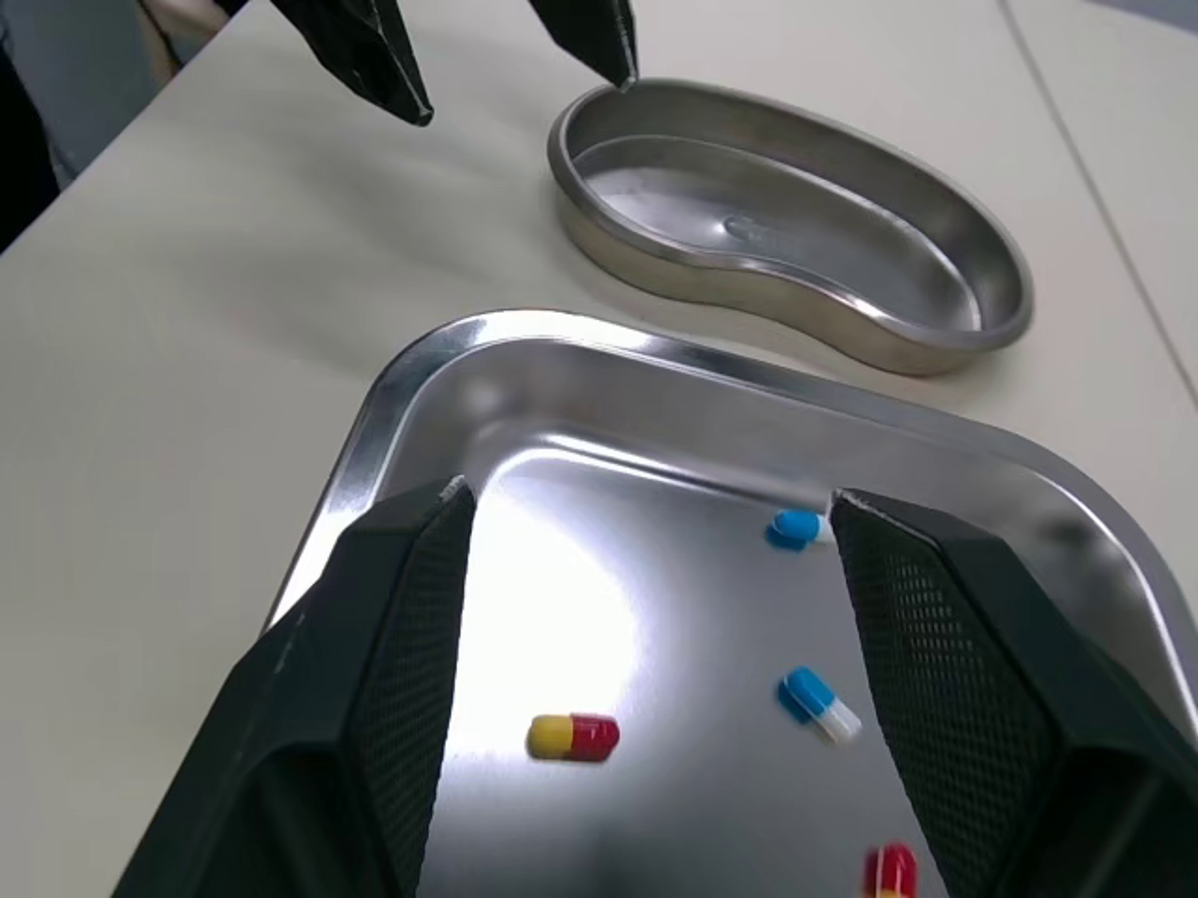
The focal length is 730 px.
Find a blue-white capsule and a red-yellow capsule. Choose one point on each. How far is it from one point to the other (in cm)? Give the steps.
Blue-white capsule: pixel (817, 696), depth: about 17.4 cm
Red-yellow capsule: pixel (571, 736), depth: about 15.3 cm
Difference across the image: about 5.8 cm
Depth difference = 17.4 - 15.3 = 2.1 cm
Distance = sqrt(difference across the image^2 + depth difference^2) = sqrt(5.8^2 + 2.1^2) = 6.2 cm
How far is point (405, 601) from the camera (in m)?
0.069
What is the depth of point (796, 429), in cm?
19.8
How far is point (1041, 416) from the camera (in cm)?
26.3
